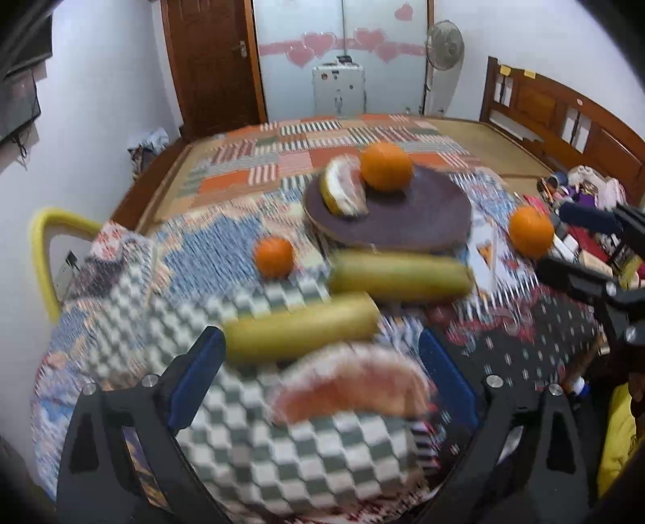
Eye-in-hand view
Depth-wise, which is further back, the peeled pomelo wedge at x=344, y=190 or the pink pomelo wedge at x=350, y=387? the peeled pomelo wedge
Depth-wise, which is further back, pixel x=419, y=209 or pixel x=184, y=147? pixel x=184, y=147
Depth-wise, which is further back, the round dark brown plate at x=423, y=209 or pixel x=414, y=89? pixel x=414, y=89
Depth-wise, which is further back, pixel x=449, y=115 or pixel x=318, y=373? pixel x=449, y=115
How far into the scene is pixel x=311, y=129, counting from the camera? 103.1 centimeters
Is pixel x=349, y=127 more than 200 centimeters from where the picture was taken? no
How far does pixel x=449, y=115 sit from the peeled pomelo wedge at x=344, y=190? 211.7 centimeters
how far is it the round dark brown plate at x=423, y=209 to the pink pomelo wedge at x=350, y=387 21.5 centimeters
